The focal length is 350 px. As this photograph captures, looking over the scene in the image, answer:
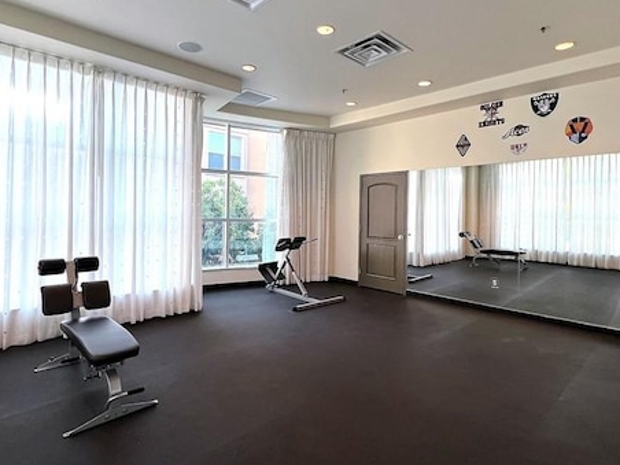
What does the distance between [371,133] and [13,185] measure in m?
5.74

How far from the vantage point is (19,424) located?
237cm

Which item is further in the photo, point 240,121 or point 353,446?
point 240,121

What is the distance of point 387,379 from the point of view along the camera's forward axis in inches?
129

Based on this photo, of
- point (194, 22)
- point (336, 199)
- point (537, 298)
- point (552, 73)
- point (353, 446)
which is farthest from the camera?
point (336, 199)

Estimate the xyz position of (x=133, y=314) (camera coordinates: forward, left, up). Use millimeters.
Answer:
(4476, 2301, -1054)

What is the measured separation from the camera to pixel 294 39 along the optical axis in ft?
11.9

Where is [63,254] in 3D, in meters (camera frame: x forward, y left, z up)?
(3.83, 2.81, -0.24)

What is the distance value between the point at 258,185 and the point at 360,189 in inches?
81.6

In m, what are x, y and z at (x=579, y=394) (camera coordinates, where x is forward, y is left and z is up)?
(3.12, -2.19, -1.31)

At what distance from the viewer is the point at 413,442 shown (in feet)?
7.84

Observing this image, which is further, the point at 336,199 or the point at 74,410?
the point at 336,199

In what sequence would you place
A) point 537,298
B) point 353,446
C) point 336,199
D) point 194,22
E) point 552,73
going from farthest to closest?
point 336,199, point 537,298, point 552,73, point 194,22, point 353,446

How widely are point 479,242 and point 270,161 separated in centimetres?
552

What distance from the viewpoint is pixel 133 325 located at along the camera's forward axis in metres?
4.43

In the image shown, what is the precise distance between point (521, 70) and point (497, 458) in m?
4.36

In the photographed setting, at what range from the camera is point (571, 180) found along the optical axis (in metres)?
8.20

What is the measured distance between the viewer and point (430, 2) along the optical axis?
9.83 ft

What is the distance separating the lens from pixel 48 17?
3152mm

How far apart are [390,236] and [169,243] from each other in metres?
3.98

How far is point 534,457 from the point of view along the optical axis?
2.30 m

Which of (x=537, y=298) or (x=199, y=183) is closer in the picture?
(x=199, y=183)

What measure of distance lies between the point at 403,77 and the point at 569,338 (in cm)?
384
